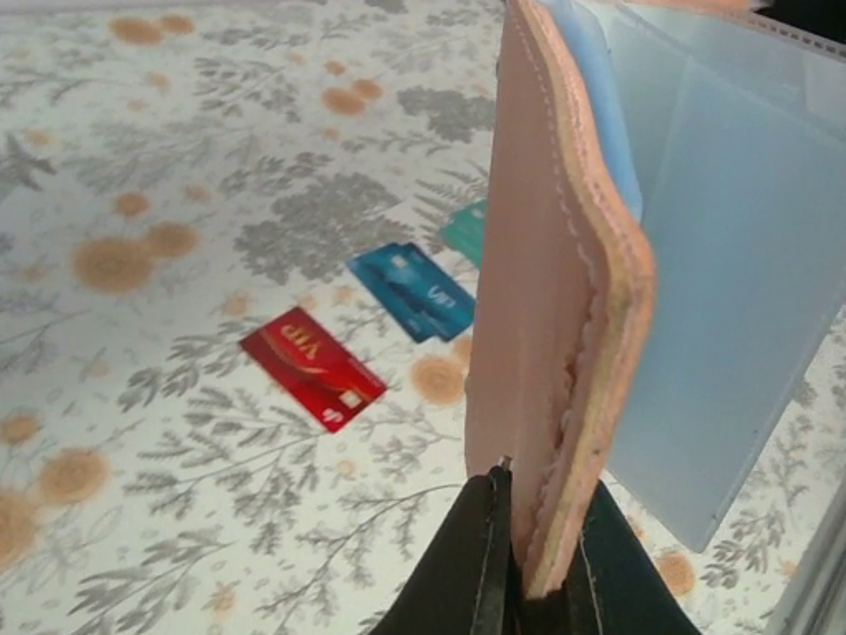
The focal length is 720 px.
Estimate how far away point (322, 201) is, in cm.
56.4
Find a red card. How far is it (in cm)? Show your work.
Location: (307, 362)
Endpoints: (268, 323), (359, 410)
Size in pixels = √((359 − 268)² + (410 − 323)²) = 126 px
Physical size ≈ 8.3 cm
Distance = focal length × physical size / size in pixels = 720 × 8.3 / 126 = 47.4 cm
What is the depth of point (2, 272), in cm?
41.1
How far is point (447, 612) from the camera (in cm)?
6.1
